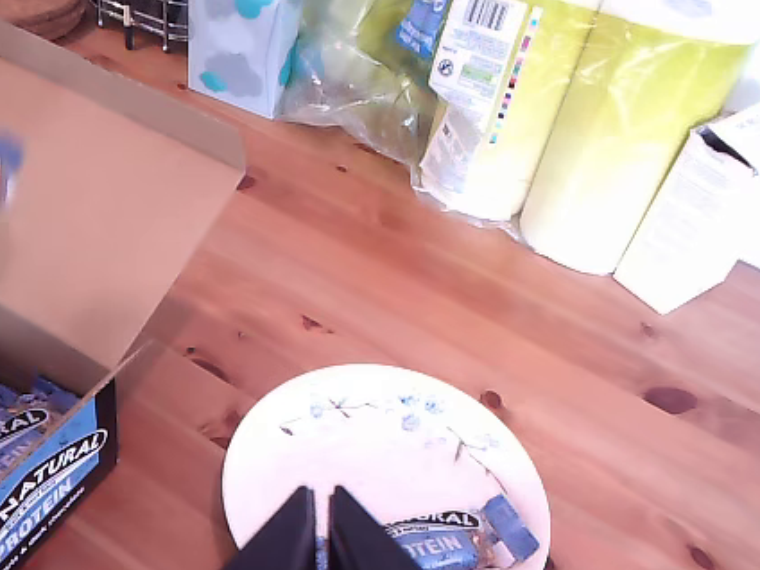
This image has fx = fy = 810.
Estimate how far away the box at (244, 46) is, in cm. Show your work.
Real size ~ 10.2 cm
Opposite edges: (190, 31), (290, 60)
Apparent size = sqrt((290 - 190)**2 + (60 - 31)**2) = 104 px
Depth = focal length * real size / apparent size = 810 * 10.2 / 104 = 79.4 cm
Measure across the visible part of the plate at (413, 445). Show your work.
Real size ~ 19.2 cm
Opposite edges: (237, 430), (549, 528)
Apparent size = sqrt((549 - 237)**2 + (528 - 430)**2) = 327 px
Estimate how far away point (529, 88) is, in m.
0.637
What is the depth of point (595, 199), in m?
0.663
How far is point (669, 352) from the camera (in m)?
0.648
